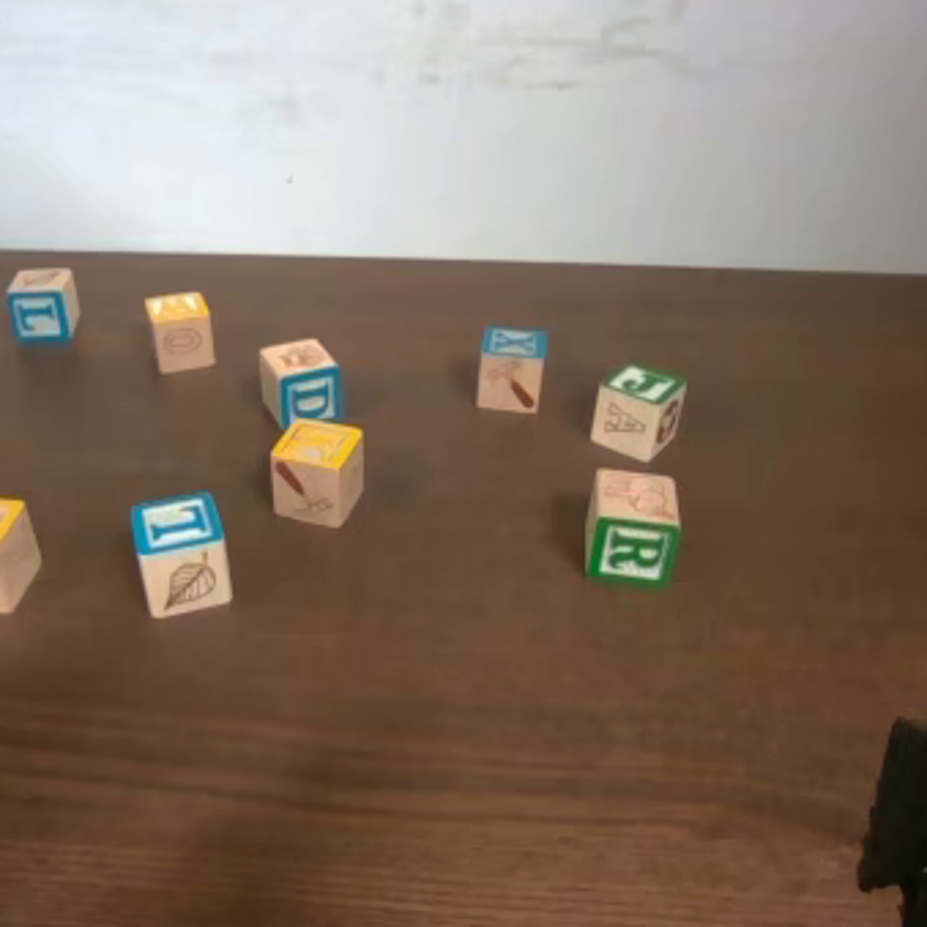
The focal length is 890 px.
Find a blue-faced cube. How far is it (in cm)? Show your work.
Location: (39, 293)
Edges: (6, 306), (77, 306)
Apparent size = 77 − 6 = 71 px
True size ≈ 3.8 cm
Distance = focal length × true size ÷ apparent size = 890 × 3.8 ÷ 71 = 47.6 cm
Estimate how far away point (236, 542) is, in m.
0.359
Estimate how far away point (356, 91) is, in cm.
54.7
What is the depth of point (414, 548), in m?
0.356
